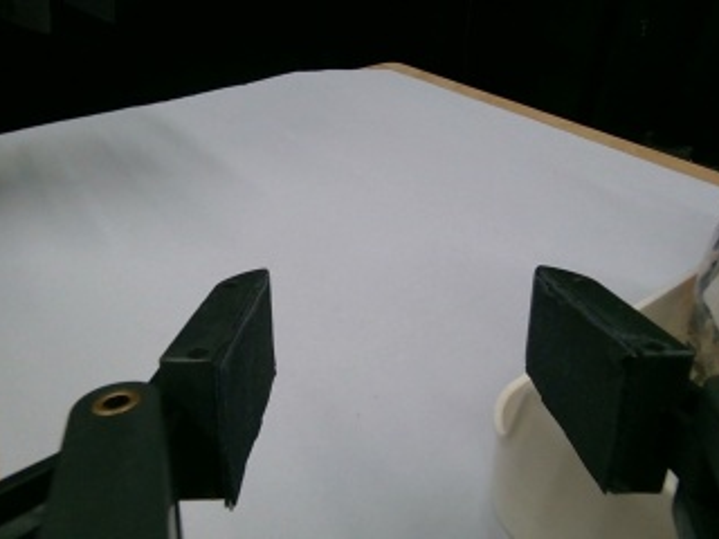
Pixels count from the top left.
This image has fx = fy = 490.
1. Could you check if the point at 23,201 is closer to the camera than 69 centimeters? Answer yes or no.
yes
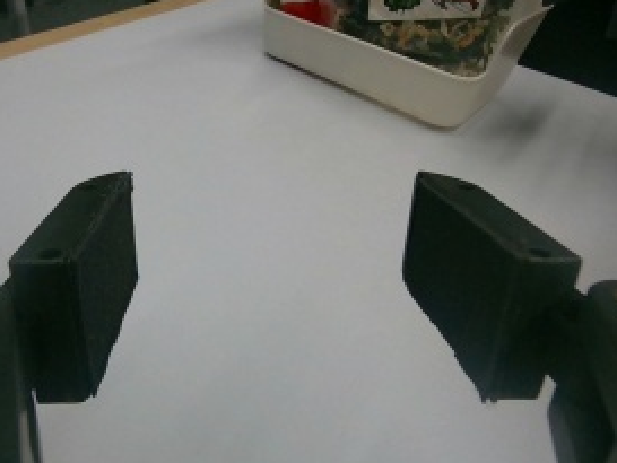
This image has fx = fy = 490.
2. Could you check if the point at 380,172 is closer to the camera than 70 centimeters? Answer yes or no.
yes
